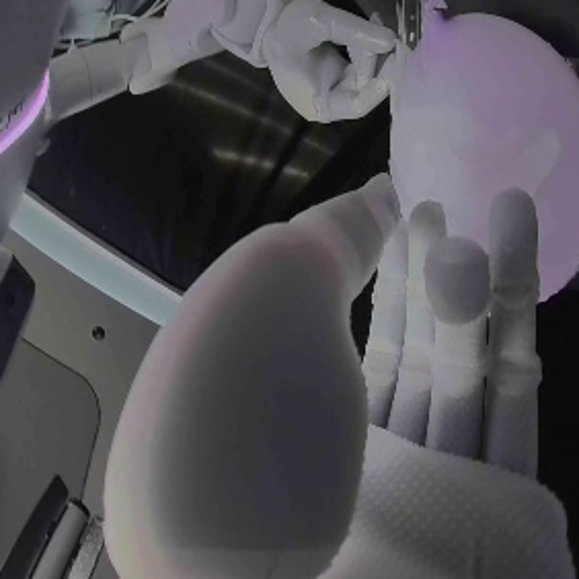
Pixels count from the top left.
Measure the straight-line distance from the point at 224,72 to the balloon at 487,130. Answer: They're about 116.0 centimeters apart.
camera to the balloon at 487,130 distance pls Answer: Around 10.1 centimeters.
From the camera, how far is the point at 132,138? Answer: About 112.9 centimeters from the camera.
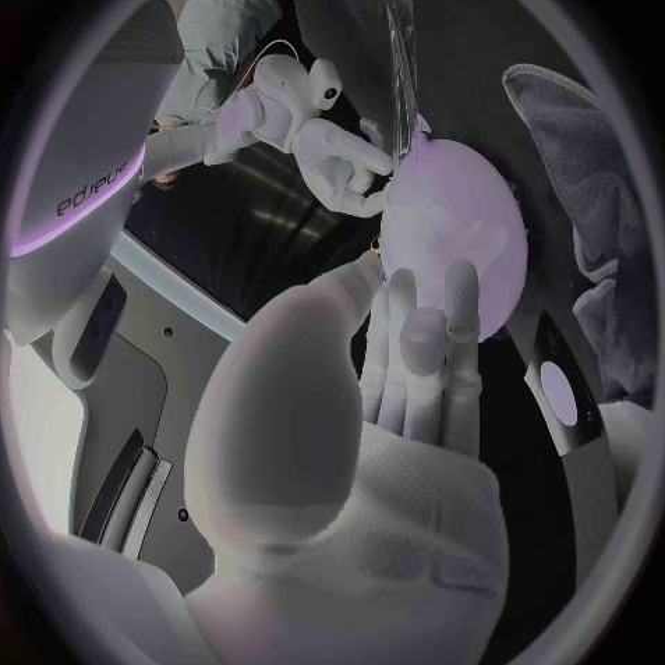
Measure the straight-line distance from the point at 299,258 to the point at 257,257. Answer: They're about 31.3 centimeters apart.
camera to the point at 276,177 distance pls Answer: Around 96.0 centimeters.
From the camera, how far is the point at 409,204? Answer: About 12.5 centimeters from the camera.
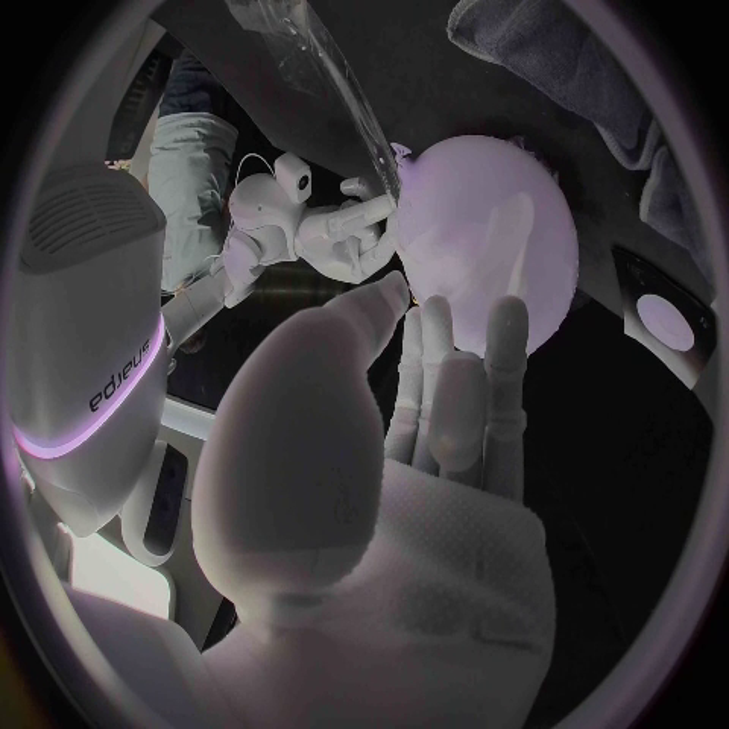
Measure the straight-line distance from the point at 292,307 to the point at 463,152. Answer: They're about 121.1 centimeters apart.
camera to the point at 183,410 distance pls Answer: Around 129.8 centimeters.
From the camera, how far is the point at 463,152? Answer: About 9.7 centimeters from the camera.
